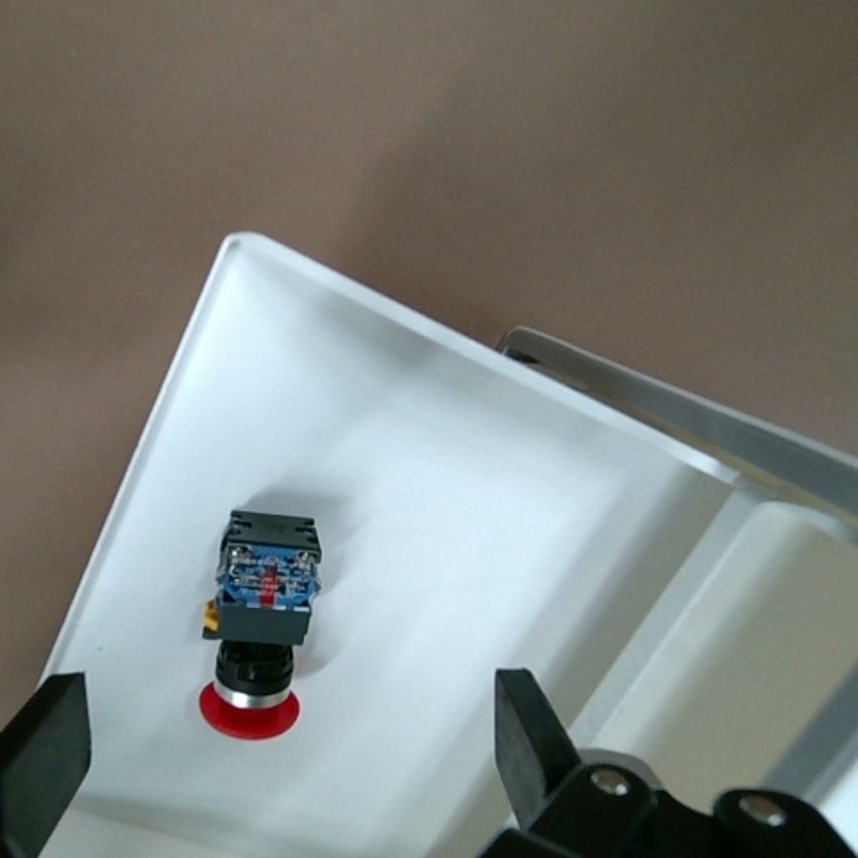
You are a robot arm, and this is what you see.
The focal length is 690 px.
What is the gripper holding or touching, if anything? Nothing; its jaws are open
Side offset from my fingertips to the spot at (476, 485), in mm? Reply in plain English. Maybe 66 millimetres to the right.
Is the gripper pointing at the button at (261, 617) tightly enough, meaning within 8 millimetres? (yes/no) No
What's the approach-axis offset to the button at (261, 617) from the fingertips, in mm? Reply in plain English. That'd be 75 millimetres.
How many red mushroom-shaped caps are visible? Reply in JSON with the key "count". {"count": 1}
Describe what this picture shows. A push-button switch with a red cap and a black and blue body lies in a white tray on a brown surface, with the black jaws of an open gripper at the bottom of the view.
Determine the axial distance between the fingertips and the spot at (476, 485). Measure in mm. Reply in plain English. About 106 millimetres, forward only.
